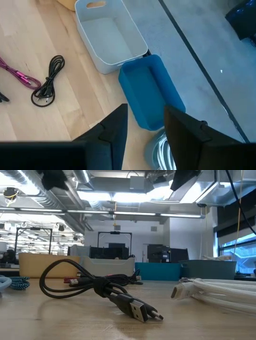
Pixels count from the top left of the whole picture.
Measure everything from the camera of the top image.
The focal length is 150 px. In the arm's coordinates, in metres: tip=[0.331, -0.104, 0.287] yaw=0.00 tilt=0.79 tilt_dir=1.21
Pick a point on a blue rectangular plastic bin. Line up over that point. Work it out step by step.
Blue rectangular plastic bin: at (150, 92)
Spot straight below the gripper: (95, 133)
Gap right in the image ≈ 0.154 m
Gap up in the image ≈ 0.124 m
Image right, in the arm's axes = (cos(yaw), sin(yaw)) = (cos(0.00), sin(0.00)) = (1.000, 0.000)
Image up, in the arm's axes = (-sin(yaw), cos(yaw)) = (0.000, 1.000)
Move = gap right * image right + gap up * image up = 0.154 * (1.000, 0.000) + 0.124 * (0.000, 1.000) = (0.154, 0.124) m
Goal = tip + move = (0.331, -0.104) + (0.154, 0.124) = (0.485, 0.020) m
Length of the move = sqrt(0.154^2 + 0.124^2) = 0.198 m
Lined up to begin with (within 0.02 m)? 0.198 >= 0.02, so no
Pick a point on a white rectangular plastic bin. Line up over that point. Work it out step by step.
White rectangular plastic bin: at (108, 35)
Spot straight below the gripper: (95, 133)
Gap right in the image ≈ 0.014 m
Gap up in the image ≈ 0.294 m
Image right, in the arm's axes = (cos(yaw), sin(yaw)) = (cos(0.00), sin(0.00)) = (1.000, 0.000)
Image up, in the arm's axes = (-sin(yaw), cos(yaw)) = (0.000, 1.000)
Move = gap right * image right + gap up * image up = 0.014 * (1.000, 0.000) + 0.294 * (0.000, 1.000) = (0.014, 0.294) m
Goal = tip + move = (0.331, -0.104) + (0.014, 0.294) = (0.345, 0.190) m
Length of the move = sqrt(0.014^2 + 0.294^2) = 0.294 m
Lined up to begin with (within 0.02 m)? 0.294 >= 0.02, so no
